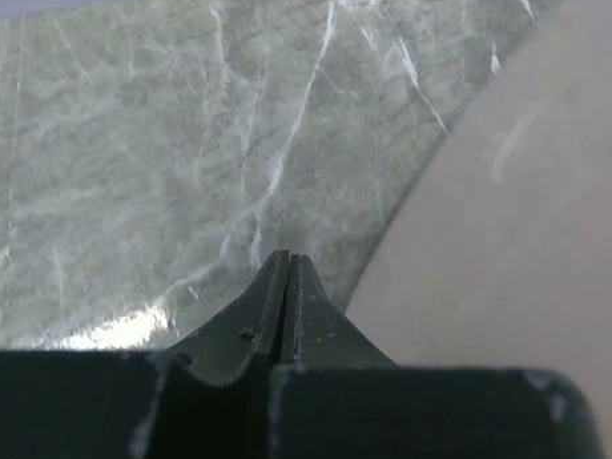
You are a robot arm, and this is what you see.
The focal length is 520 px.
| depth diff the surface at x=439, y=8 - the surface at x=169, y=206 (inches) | 1.9 |
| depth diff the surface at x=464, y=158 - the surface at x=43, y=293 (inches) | 1.8 |
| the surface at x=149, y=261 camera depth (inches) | 10.3 |
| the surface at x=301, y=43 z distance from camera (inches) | 11.6 |
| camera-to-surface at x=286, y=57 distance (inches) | 11.4 |
